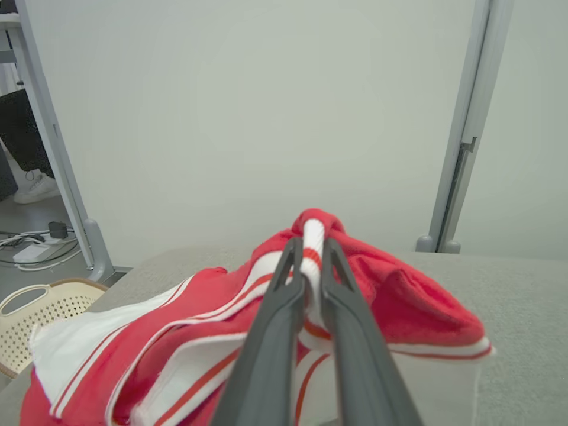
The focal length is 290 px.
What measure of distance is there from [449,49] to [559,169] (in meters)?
0.378

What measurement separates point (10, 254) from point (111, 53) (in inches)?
40.69

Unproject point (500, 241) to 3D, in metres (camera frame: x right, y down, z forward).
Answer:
(0.566, 0.073, 0.691)

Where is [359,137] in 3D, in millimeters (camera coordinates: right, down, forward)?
(179, -179, 678)

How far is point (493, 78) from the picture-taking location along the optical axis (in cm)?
56.1

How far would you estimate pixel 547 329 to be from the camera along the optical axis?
0.264 metres

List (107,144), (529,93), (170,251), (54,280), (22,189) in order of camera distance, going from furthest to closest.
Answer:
(22,189) > (54,280) > (107,144) > (529,93) > (170,251)

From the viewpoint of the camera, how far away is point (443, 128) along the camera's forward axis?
631 mm

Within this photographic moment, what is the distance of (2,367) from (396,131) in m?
0.955

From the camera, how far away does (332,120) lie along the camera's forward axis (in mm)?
675

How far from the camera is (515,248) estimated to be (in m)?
0.688

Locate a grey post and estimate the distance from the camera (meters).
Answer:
[461, 148], 0.645 meters

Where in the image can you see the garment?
[415, 307]

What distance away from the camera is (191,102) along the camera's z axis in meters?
0.722

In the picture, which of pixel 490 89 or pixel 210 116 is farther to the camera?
pixel 210 116

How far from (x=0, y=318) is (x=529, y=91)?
1289 millimetres

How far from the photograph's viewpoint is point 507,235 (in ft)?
2.232

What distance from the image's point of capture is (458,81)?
1.931 ft

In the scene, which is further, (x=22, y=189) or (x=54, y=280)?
(x=22, y=189)

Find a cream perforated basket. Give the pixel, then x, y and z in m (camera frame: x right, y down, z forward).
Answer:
(29,319), at (-0.623, 0.263, 0.751)
